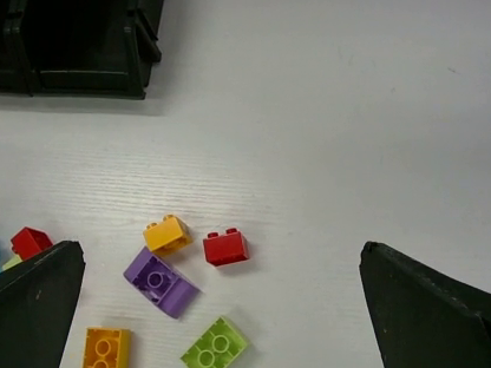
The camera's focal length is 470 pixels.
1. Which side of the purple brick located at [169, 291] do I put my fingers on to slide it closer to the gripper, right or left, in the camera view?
left
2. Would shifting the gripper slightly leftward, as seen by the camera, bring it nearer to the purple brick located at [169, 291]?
yes
